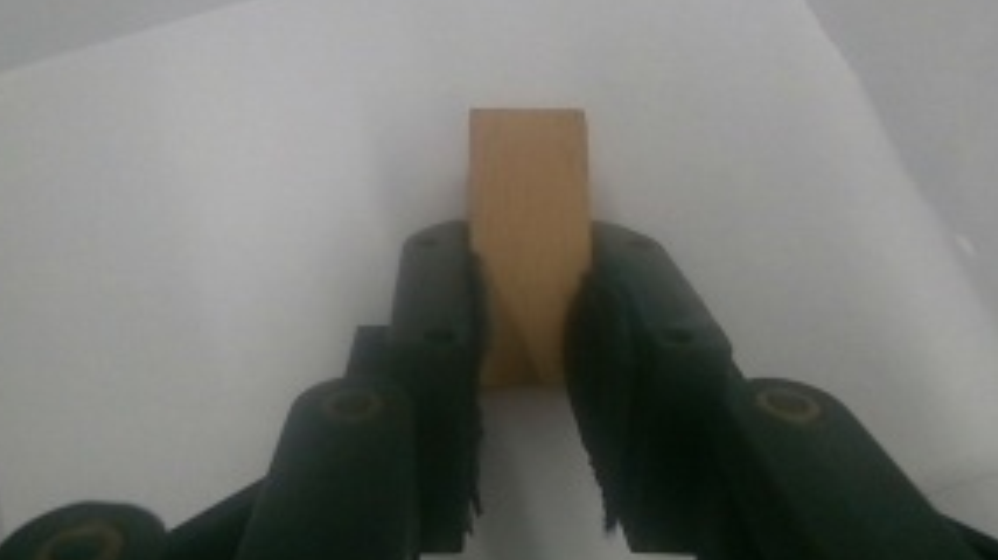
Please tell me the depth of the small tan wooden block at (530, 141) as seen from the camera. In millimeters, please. 93 mm
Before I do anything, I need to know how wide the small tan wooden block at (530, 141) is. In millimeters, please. 14 mm
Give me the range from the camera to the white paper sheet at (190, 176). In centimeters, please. 11.9 cm
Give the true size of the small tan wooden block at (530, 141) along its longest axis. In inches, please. 1.3 in
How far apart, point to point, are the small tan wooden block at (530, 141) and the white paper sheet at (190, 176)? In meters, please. 0.057 m
